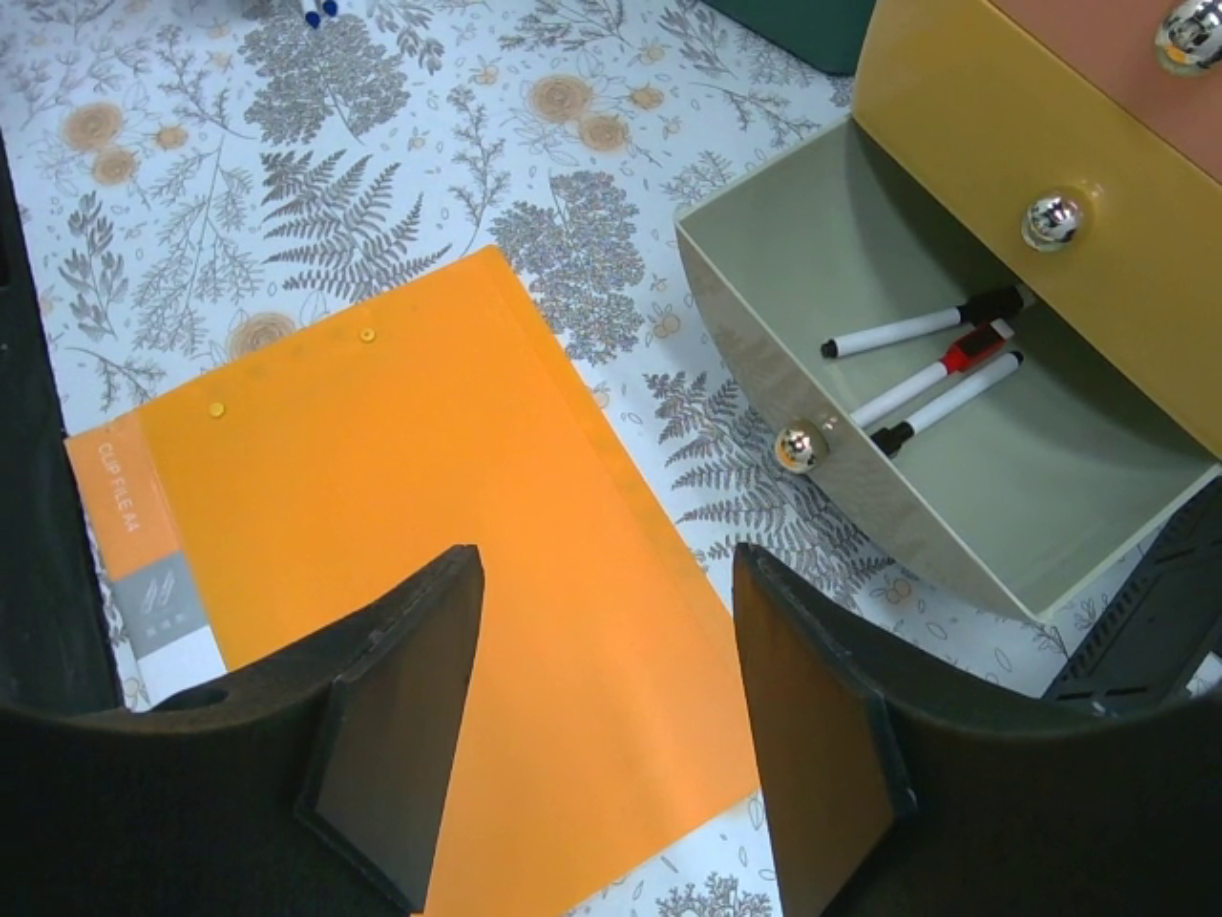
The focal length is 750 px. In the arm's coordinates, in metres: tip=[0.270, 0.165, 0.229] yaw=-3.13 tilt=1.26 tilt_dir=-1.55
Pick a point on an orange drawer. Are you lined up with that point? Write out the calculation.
Orange drawer: pixel (1100, 37)
Spot straight below the gripper: (619, 684)
Gap right in the image ≈ 0.151 m
Gap up in the image ≈ 0.170 m
Image right, in the arm's axes = (cos(yaw), sin(yaw)) = (cos(-3.13), sin(-3.13)) = (-1.000, -0.012)
Image up, in the arm's axes = (-sin(yaw), cos(yaw)) = (0.012, -1.000)
Move = gap right × image right + gap up × image up = 0.151 × (-1.000, -0.012) + 0.170 × (0.012, -1.000) = (-0.149, -0.172) m
Goal = tip + move = (0.270, 0.165) + (-0.149, -0.172) = (0.121, -0.007) m
Distance to move = √((-0.149)² + (-0.172)²) = 0.228 m
Lined up (within 0.02 m)? 0.228 ≥ 0.02, so no
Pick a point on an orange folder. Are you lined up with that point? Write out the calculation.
Orange folder: pixel (426, 421)
Spot straight below the gripper: (619, 684)
Gap right in the image ≈ -0.099 m
Gap up in the image ≈ 0.130 m
Image right, in the arm's axes = (cos(yaw), sin(yaw)) = (cos(-3.13), sin(-3.13)) = (-1.000, -0.012)
Image up, in the arm's axes = (-sin(yaw), cos(yaw)) = (0.012, -1.000)
Move = gap right × image right + gap up × image up = -0.099 × (-1.000, -0.012) + 0.130 × (0.012, -1.000) = (0.101, -0.129) m
Goal = tip + move = (0.270, 0.165) + (0.101, -0.129) = (0.371, 0.036) m
Distance to move = √(0.101² + (-0.129)²) = 0.164 m
Lined up (within 0.02 m)? 0.164 ≥ 0.02, so no
